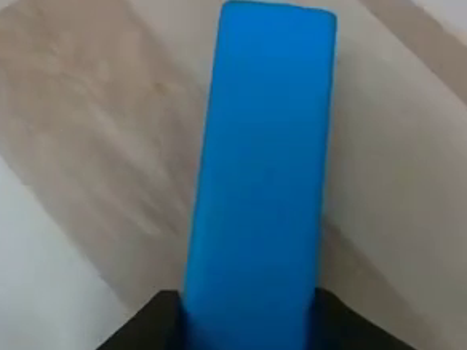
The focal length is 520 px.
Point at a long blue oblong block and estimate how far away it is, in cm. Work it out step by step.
Position in the image: (253, 262)
Edges: (199, 179), (320, 195)
Size in the image = sqrt((320 - 199)^2 + (195 - 179)^2) = 122 px
Actual size: about 2.2 cm
Depth = focal length * actual size / size in the image = 520 * 2.2 / 122 = 9.4 cm
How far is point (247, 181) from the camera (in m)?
0.093
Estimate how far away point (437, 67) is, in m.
0.115
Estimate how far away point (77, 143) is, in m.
0.108
